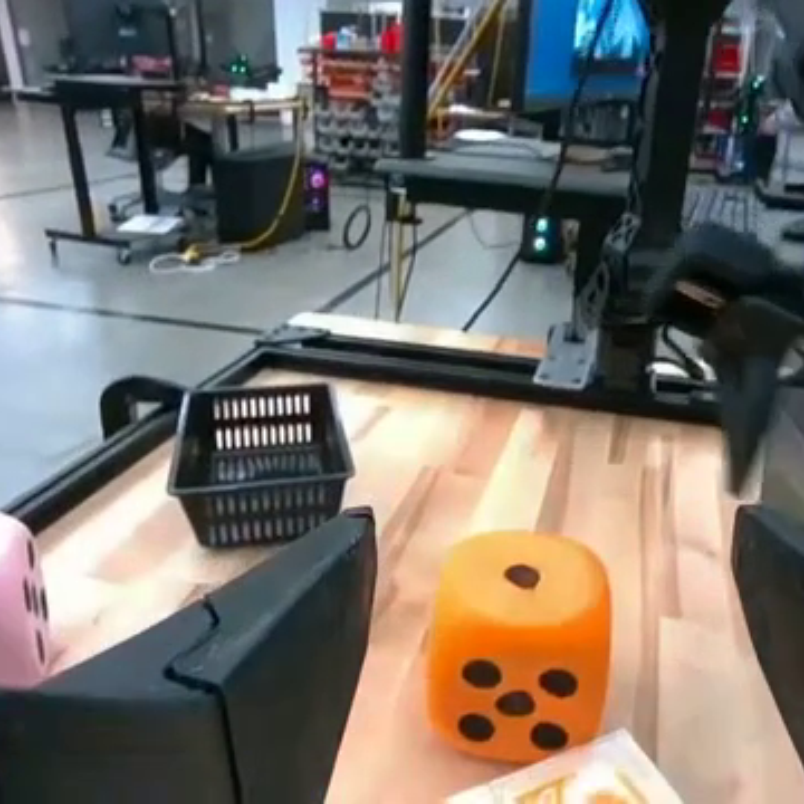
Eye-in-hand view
fingers to the orange die @ x=517, y=668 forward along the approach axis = 156 millimetres
tool-frame move to the orange-white card pack = 37 millimetres right, 200 millimetres down, 145 millimetres forward
pre-approach gripper alignment for the orange die @ x=517, y=668 = 2 millimetres left, 155 millimetres down
